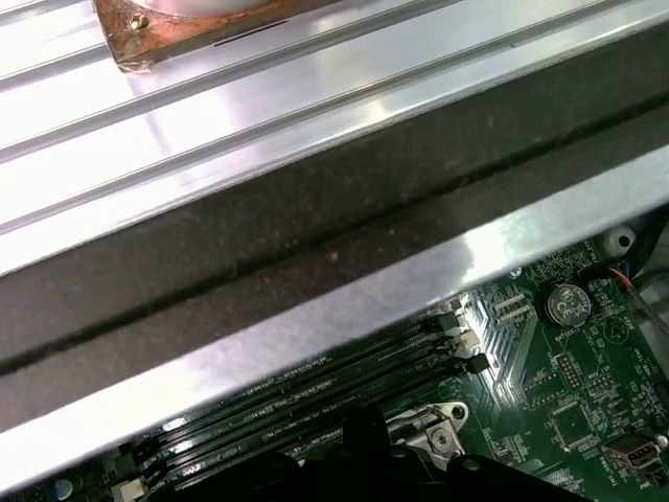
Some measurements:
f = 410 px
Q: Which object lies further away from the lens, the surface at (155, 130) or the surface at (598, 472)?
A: the surface at (155, 130)
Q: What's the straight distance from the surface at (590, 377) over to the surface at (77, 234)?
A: 258 millimeters
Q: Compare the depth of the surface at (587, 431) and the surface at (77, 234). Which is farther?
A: the surface at (77, 234)
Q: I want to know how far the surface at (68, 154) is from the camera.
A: 217 millimeters
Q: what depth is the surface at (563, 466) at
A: 179 millimeters
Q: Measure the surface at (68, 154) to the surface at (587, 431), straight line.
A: 288 millimeters
